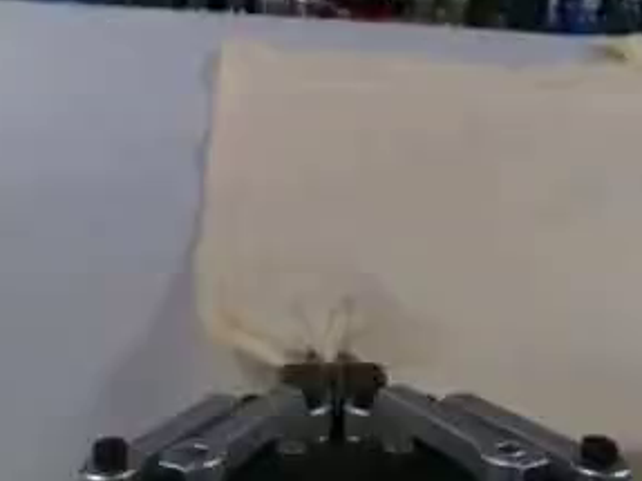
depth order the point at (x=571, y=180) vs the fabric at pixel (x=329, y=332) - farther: The point at (x=571, y=180).
